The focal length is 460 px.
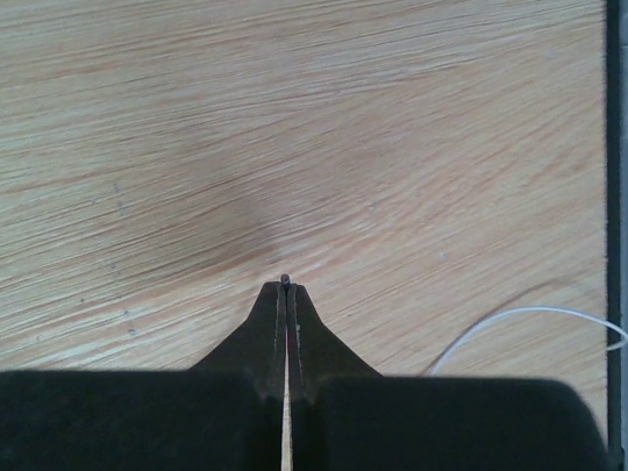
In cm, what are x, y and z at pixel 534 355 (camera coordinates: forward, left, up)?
(22.9, -11.0, -6.0)

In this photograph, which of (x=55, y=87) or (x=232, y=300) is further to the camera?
(x=232, y=300)

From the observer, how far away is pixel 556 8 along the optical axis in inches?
7.03

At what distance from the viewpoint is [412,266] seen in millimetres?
186

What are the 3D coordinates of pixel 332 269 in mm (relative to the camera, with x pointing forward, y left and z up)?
(173, -7, -13)

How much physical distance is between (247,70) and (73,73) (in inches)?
1.96

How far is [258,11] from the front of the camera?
139mm

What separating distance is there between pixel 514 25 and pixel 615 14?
0.118m

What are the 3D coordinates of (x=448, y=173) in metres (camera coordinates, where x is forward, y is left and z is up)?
(0.181, -0.053, 0.024)

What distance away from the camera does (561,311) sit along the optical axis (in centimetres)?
20.9

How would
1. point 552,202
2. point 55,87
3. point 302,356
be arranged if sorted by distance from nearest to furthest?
point 302,356 < point 55,87 < point 552,202

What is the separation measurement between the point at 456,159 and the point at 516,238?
2.03 inches

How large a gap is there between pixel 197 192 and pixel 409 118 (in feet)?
0.266

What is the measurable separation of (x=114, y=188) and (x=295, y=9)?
7.9cm

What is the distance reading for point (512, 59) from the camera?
0.177 m

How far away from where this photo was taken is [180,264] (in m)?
0.151

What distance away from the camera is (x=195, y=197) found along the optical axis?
0.482 feet

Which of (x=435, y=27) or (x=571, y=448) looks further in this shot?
(x=435, y=27)

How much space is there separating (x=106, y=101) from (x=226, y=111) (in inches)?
1.38

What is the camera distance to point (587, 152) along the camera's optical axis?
0.205 meters

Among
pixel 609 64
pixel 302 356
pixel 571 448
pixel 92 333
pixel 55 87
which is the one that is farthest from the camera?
pixel 609 64

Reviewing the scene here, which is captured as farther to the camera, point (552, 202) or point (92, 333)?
point (552, 202)

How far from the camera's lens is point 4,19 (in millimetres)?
116
